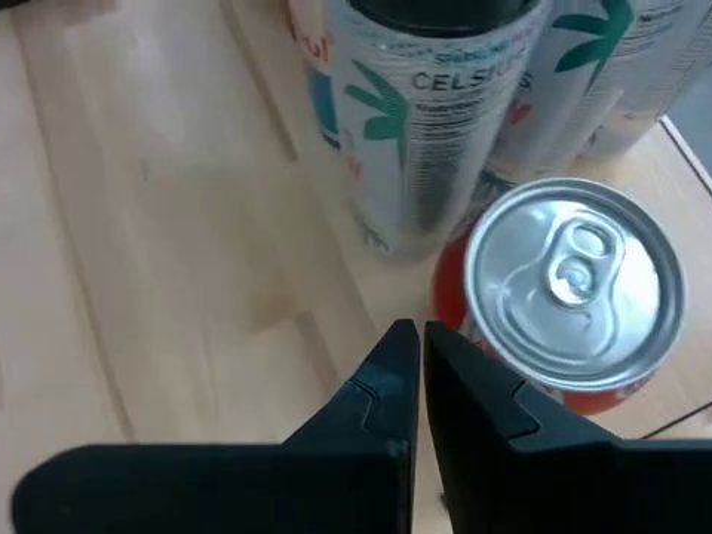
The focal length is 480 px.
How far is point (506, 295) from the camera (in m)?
0.118
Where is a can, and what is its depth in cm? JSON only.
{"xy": [559, 291], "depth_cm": 11.6}
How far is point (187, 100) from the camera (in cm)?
32.8
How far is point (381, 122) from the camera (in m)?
0.133
